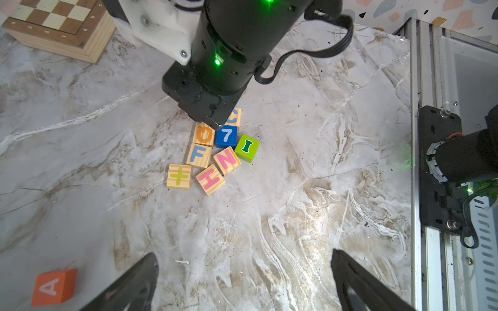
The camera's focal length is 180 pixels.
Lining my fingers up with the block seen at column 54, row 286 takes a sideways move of 21cm to the left.
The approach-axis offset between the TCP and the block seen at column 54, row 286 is 5cm.
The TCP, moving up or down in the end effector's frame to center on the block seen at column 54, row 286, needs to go 11cm down.
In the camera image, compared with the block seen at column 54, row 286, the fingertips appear higher.
